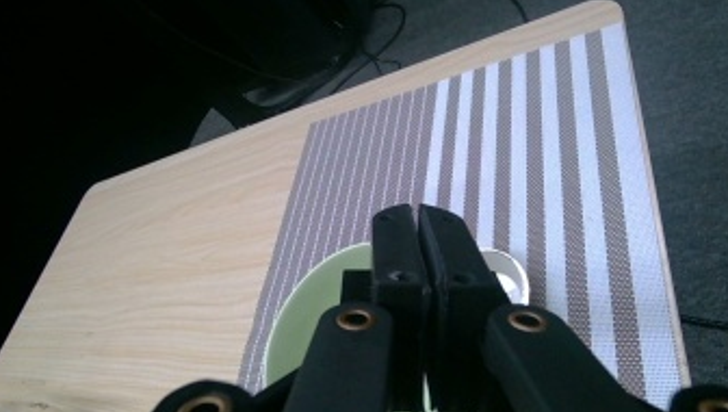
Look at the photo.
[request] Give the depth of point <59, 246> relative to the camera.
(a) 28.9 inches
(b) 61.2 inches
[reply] (a) 28.9 inches
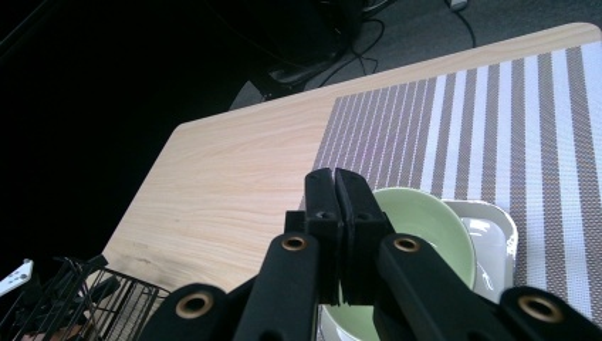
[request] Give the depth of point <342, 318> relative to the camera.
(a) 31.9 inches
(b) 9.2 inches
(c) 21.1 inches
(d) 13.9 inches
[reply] (b) 9.2 inches
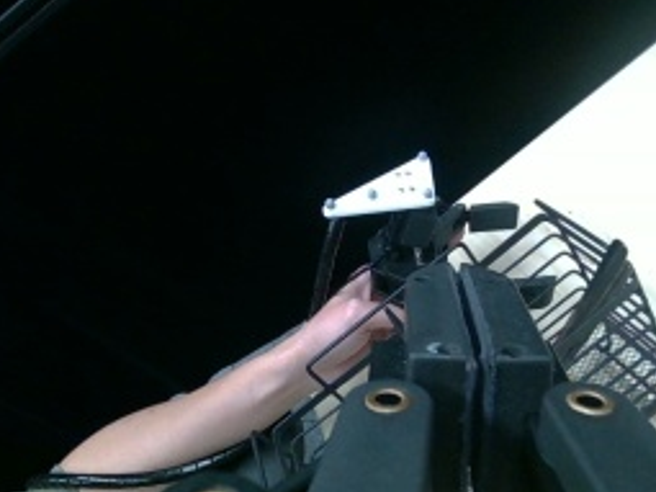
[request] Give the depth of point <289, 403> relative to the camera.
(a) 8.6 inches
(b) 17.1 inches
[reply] (b) 17.1 inches
